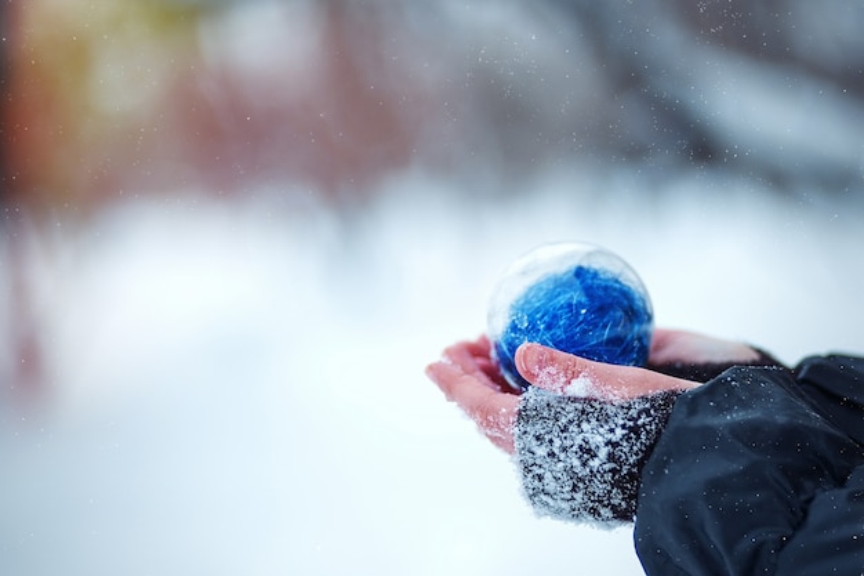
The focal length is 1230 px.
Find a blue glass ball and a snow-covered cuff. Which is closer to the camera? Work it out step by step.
Blue glass ball: at (570, 308), depth ~ 73.3 cm
Snow-covered cuff: at (587, 453), depth ~ 65.5 cm
Depths: 65.5 < 73.3
Closer: snow-covered cuff
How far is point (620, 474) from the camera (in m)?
0.651
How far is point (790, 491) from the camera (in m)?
0.607
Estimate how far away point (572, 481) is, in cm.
66.0
